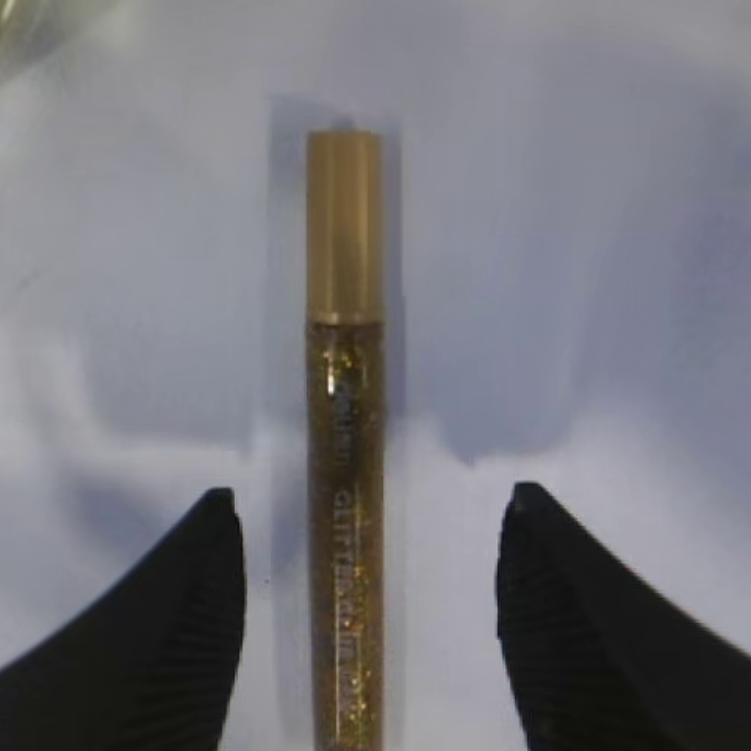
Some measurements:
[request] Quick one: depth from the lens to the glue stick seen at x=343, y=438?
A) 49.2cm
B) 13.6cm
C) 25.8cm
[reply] B)
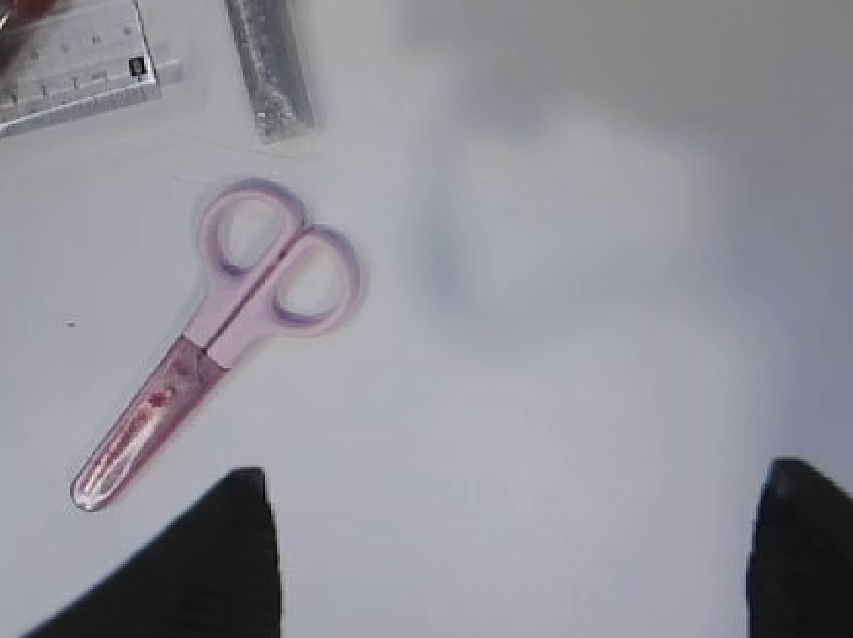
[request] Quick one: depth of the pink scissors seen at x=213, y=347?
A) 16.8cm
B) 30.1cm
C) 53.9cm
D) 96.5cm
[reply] B)
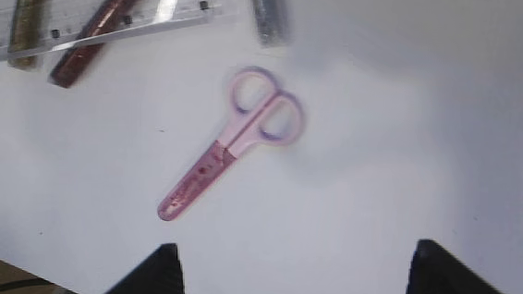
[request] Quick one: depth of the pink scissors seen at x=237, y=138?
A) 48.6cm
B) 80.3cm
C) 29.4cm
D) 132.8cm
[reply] C)
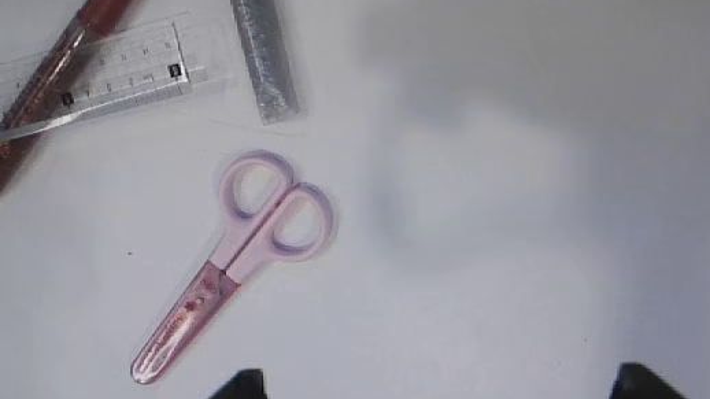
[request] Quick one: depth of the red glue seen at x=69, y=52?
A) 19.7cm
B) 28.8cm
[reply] B)
